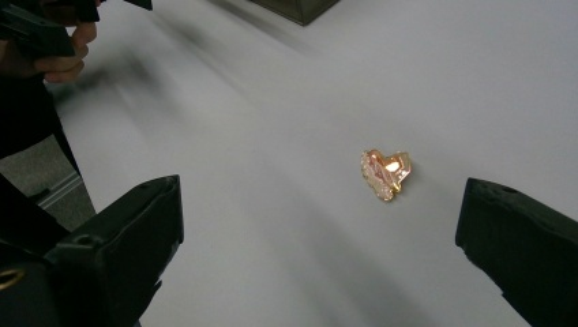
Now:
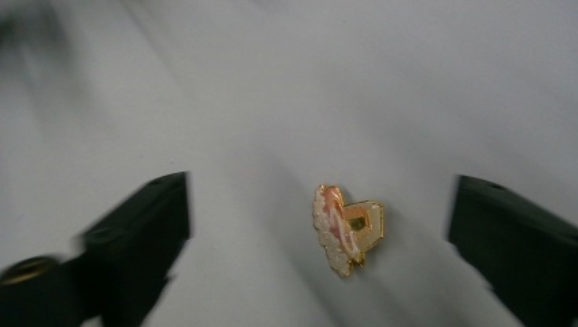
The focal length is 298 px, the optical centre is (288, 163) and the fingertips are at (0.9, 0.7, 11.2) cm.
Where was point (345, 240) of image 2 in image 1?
[386, 178]
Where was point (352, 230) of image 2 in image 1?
[390, 172]
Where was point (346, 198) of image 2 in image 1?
[384, 154]
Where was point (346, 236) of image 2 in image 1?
[387, 175]
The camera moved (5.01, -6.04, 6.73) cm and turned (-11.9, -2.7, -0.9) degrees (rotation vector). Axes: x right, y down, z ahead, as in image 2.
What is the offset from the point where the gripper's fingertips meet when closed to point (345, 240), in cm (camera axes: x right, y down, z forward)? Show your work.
In image 1: (386, 178)
Lens distortion: small
Without the rotation = (386, 178) rotated by (11.9, 2.7, 0.9) degrees = (403, 117)
Parallax in y = 117 - 240 = -123 px
Pixels from centre = 117 - 163 = -46 px
Depth = (focal length × move down - pixels from centre × move ahead) / parallax = (298 × (-6.04) - (-46) × 6.73) / (-123) = (-1799.92 - (-309.58)) / (-123) = -1490.34 / (-123) = 12.1 cm
Right of the camera = (x - centre x) × depth / focal length = (345 - 288) × 12.1 / 298 = 2.3 cm
Down from the camera = (y - centre y) × depth / focal length = (240 - 163) × 12.1 / 298 = 3.1 cm
Offset = (right, down, depth) - fingertips = (2.3, 3.1, 12.1) - (0.9, 0.7, 11.2) = (1.4, 2.4, 0.9) cm
Between the fingers? no
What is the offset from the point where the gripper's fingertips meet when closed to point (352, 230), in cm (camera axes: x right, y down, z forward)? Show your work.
In image 1: (390, 172)
Lens distortion: small
Without the rotation = (390, 172) rotated by (11.9, 2.7, 0.9) degrees = (408, 111)
Parallax in y = 111 - 230 = -119 px
Pixels from centre = 111 - 163 = -52 px
Depth = (focal length × move down - pixels from centre × move ahead) / parallax = (298 × (-6.04) - (-52) × 6.73) / (-119) = (-1799.92 - (-349.96)) / (-119) = -1449.96 / (-119) = 12.2 cm
Right of the camera = (x - centre x) × depth / focal length = (352 - 288) × 12.2 / 298 = 2.6 cm
Down from the camera = (y - centre y) × depth / focal length = (230 - 163) × 12.2 / 298 = 2.7 cm
Offset = (right, down, depth) - fingertips = (2.6, 2.7, 12.2) - (0.9, 0.7, 11.2) = (1.7, 2.0, 1.0) cm
Between the fingers? no
